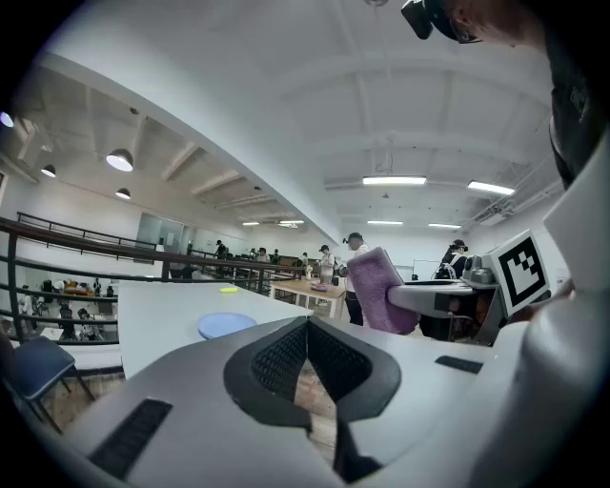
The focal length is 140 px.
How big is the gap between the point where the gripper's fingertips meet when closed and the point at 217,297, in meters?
1.06

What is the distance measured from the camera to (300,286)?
2139 millimetres

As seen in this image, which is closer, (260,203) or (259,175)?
(259,175)

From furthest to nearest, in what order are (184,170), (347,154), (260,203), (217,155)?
1. (260,203)
2. (184,170)
3. (347,154)
4. (217,155)

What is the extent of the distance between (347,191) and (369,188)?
67.4 centimetres

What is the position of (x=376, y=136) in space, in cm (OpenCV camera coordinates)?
(143.9, -224.3, 231.3)

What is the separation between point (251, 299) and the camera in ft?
3.43

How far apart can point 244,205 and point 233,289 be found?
236.85 inches

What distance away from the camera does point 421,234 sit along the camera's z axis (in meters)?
5.09

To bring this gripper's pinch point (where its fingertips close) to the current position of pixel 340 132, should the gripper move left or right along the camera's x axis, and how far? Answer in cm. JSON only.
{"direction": "right", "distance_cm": 71.7}

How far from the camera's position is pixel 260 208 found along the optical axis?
6.42m

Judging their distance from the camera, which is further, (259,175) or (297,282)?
(297,282)

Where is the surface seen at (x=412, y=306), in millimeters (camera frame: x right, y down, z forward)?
(121, 66, 134)

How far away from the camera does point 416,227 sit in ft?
16.64

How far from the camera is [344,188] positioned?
4.02 m

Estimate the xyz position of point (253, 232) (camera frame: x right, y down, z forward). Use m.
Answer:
(-2.638, -0.807, 7.141)

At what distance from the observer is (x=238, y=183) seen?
15.281 ft

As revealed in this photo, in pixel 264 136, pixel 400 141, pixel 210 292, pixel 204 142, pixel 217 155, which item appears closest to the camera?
pixel 210 292

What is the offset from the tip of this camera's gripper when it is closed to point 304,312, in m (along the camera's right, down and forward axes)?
(-0.008, 0.395, 0.845)

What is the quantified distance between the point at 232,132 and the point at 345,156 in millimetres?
2610

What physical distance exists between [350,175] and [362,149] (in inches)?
38.41

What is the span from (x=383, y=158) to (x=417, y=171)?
1.04 meters

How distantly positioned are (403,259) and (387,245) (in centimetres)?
89.2

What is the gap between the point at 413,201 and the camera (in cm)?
400.0

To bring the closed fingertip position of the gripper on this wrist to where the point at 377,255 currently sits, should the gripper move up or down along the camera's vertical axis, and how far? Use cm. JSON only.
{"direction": "up", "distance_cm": 4.2}

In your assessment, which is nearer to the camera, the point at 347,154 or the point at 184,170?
the point at 347,154

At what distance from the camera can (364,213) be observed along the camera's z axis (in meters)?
5.46
